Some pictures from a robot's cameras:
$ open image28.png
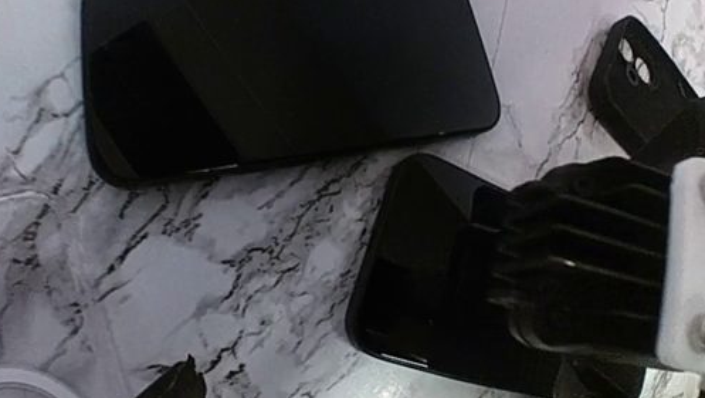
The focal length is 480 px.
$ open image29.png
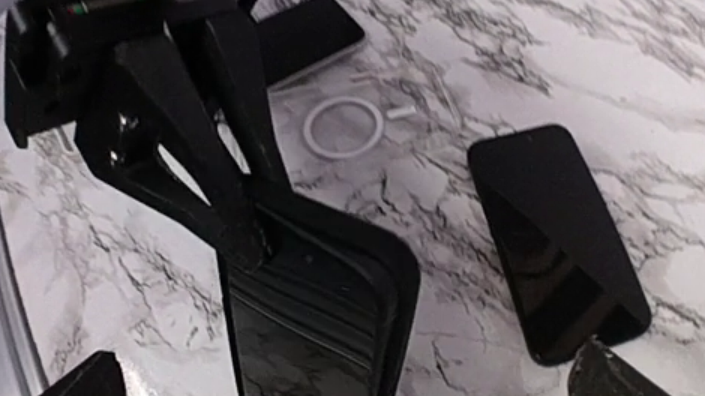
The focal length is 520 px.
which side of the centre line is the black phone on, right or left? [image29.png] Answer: Right
